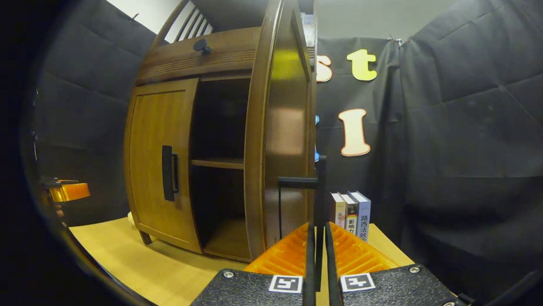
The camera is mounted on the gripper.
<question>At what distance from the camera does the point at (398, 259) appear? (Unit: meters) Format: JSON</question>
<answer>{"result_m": 0.385}</answer>
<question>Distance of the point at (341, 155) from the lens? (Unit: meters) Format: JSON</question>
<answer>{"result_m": 1.043}</answer>
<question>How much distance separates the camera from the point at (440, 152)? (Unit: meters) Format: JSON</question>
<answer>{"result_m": 0.572}</answer>
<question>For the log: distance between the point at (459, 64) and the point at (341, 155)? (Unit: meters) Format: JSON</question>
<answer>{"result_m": 0.846}</answer>
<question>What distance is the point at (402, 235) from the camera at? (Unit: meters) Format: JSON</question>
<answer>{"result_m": 0.791}</answer>
